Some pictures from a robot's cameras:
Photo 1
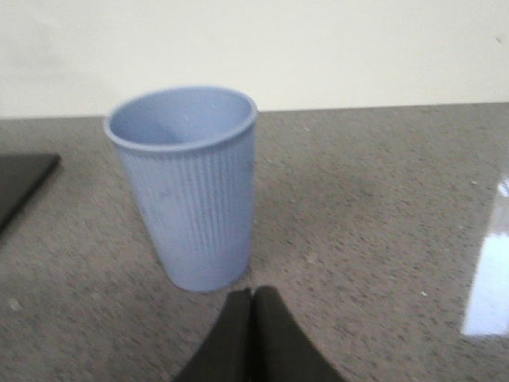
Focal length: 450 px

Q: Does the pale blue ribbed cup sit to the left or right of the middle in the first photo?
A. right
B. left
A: B
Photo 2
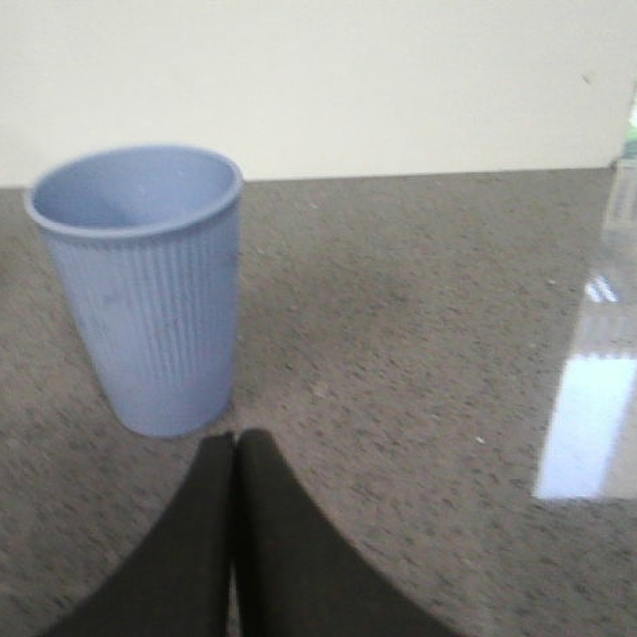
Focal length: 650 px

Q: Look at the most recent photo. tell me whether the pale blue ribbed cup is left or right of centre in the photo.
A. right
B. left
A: B
